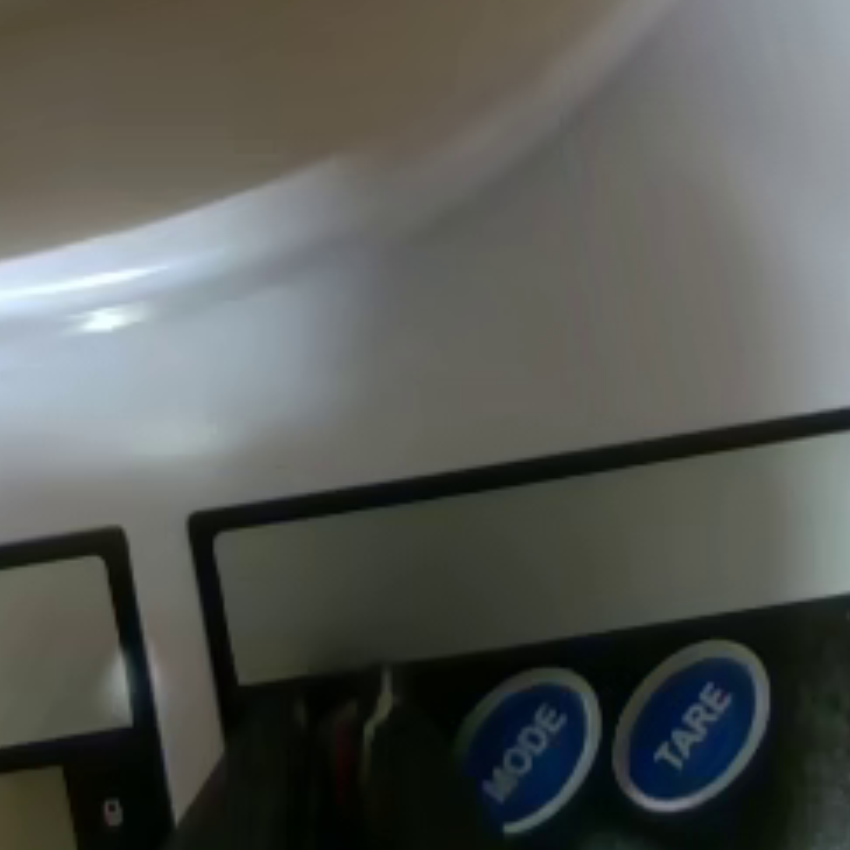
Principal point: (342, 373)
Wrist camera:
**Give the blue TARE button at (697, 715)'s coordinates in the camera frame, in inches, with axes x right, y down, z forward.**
(1.1, 1.1, 3.7)

